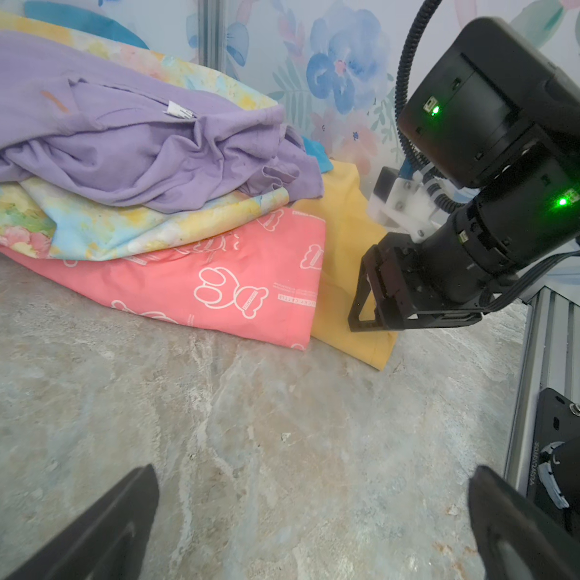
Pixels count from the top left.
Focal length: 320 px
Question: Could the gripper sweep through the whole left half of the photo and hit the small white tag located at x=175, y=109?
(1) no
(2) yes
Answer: 2

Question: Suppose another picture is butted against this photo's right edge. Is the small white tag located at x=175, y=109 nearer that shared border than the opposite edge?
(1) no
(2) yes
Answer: 1

